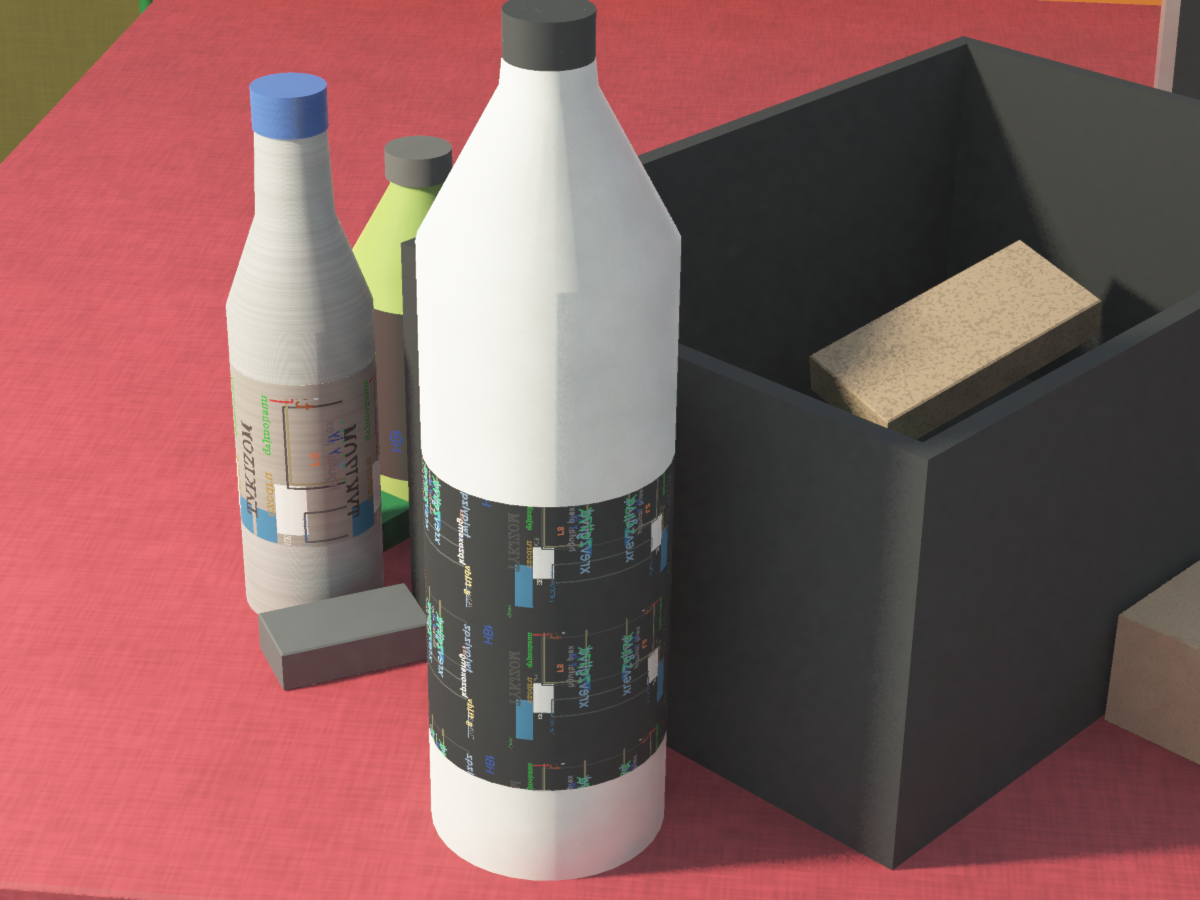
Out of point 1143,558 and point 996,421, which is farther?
point 1143,558

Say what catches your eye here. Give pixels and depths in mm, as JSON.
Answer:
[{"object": "bottle", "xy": [548, 468], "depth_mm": 761}, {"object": "box", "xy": [957, 343], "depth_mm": 1063}]

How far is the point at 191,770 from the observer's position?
2.943 feet

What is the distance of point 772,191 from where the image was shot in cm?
108.1

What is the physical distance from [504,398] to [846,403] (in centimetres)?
34.0

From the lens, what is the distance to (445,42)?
1693 mm

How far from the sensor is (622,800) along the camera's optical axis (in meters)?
0.835

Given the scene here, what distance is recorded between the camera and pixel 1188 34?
1404 mm

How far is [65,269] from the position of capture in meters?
1.321

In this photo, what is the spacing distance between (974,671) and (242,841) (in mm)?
276

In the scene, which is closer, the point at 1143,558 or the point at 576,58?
the point at 576,58

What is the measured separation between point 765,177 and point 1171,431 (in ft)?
0.846

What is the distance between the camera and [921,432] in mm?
1052

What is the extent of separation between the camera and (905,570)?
2.598 feet

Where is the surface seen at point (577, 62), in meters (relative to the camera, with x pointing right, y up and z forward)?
(-0.007, 0.122, 0.729)

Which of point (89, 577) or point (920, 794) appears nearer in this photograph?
point (920, 794)

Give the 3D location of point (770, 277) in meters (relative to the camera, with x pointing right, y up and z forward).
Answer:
(0.081, 0.082, 1.103)

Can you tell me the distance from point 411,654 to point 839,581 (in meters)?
0.222
